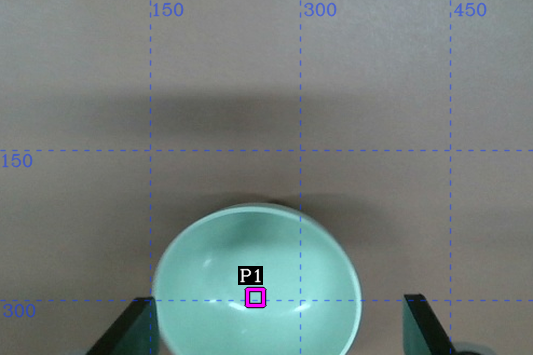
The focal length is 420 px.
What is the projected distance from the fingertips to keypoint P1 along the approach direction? 5.8 inches from the fingertips.
